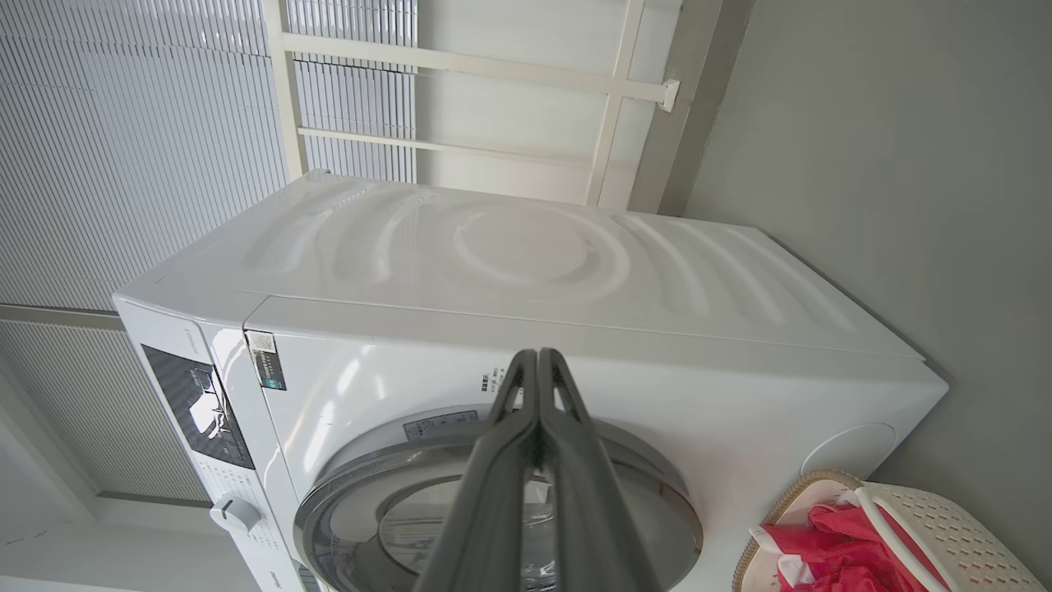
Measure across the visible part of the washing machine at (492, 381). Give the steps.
Physical size ≈ 76.9 cm
Edge pixels: (150, 381), (943, 381)
Apparent size = 943 - 150 = 793 px
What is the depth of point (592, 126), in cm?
106.5
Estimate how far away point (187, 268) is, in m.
0.393
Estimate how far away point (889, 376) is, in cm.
36.2
